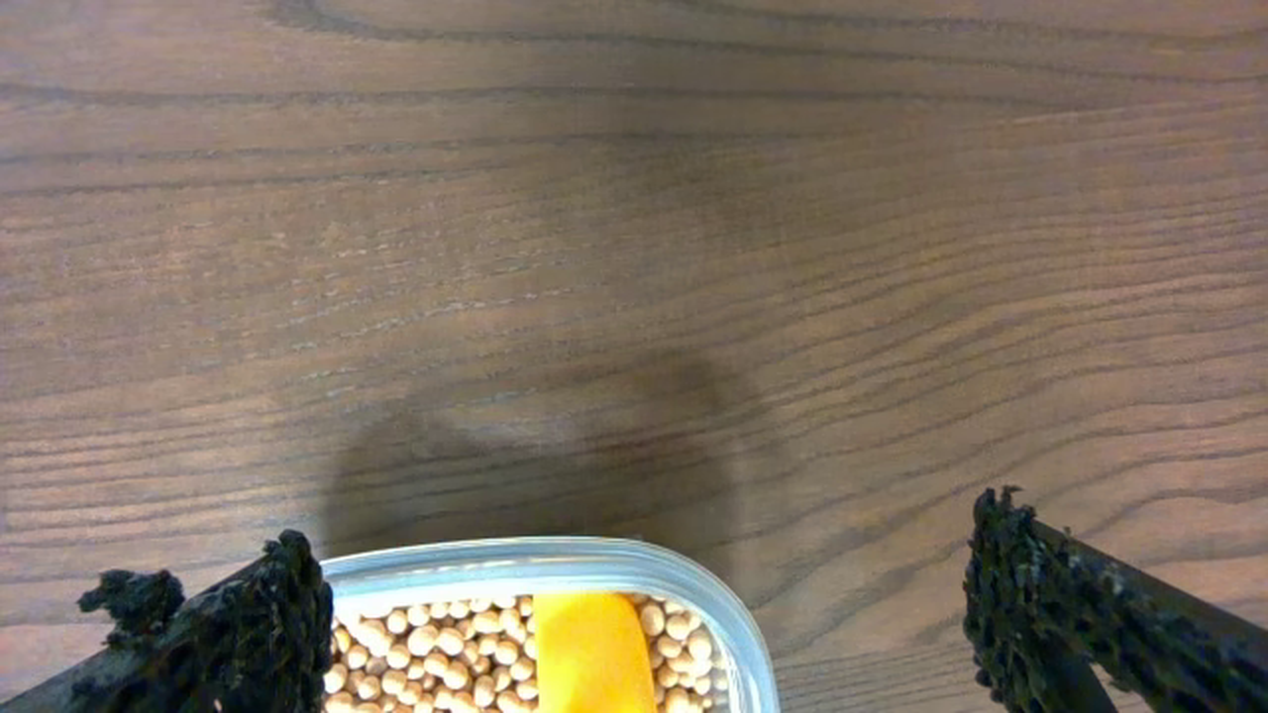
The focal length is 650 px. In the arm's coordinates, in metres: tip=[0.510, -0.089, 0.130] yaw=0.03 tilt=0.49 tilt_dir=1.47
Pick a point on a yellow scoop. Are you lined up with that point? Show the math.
Yellow scoop: pixel (591, 644)
Where the gripper would land: (603, 471)
Error right in the picture ≈ -0.004 m
Error up in the picture ≈ -0.038 m
Picture right, in the arm's axes = (cos(yaw), sin(yaw)) = (cos(0.03), sin(0.03)) = (1.000, 0.030)
Picture up, in the arm's axes = (-sin(yaw), cos(yaw)) = (-0.030, 1.000)
Move = error right × picture right + error up × picture up = -0.004 × (1.000, 0.030) + (-0.038) × (-0.030, 1.000) = (-0.003, -0.038) m
Goal = tip + move = (0.510, -0.089) + (-0.003, -0.038) = (0.507, -0.127) m
Length of the move = √((-0.003)² + (-0.038)²) = 0.038 m
Lined up (within 0.02 m)? 0.038 ≥ 0.02, so no
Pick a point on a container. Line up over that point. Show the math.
Container: pixel (522, 565)
Where the gripper would land: (603, 471)
Error right in the picture ≈ -0.022 m
Error up in the picture ≈ -0.015 m
Picture right, in the arm's axes = (cos(yaw), sin(yaw)) = (cos(0.03), sin(0.03)) = (1.000, 0.030)
Picture up, in the arm's axes = (-sin(yaw), cos(yaw)) = (-0.030, 1.000)
Move = error right × picture right + error up × picture up = -0.022 × (1.000, 0.030) + (-0.015) × (-0.030, 1.000) = (-0.022, -0.016) m
Goal = tip + move = (0.510, -0.089) + (-0.022, -0.016) = (0.488, -0.105) m
Length of the move = √((-0.022)² + (-0.016)²) = 0.027 m
Lined up to begin with (within 0.02 m)? 0.027 ≥ 0.02, so no
